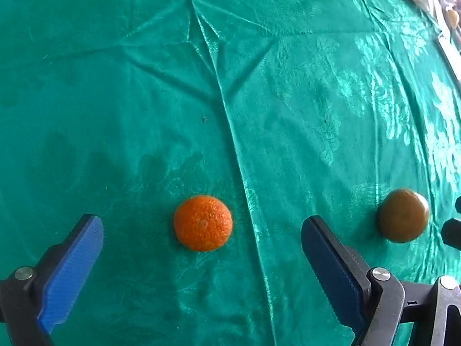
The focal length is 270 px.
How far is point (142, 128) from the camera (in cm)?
16.1
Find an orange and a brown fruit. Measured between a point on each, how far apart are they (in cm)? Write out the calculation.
Orange: pixel (202, 221), depth ≈ 13.5 cm
Brown fruit: pixel (404, 212), depth ≈ 16.5 cm
Difference across the image ≈ 16.5 cm
Depth difference = 16.5 − 13.5 = 3.0 cm
Total distance = √(difference across the image² + depth difference²) = √(16.5² + 3.0²) = 16.8 cm
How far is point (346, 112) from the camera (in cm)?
20.5
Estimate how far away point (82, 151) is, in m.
0.149
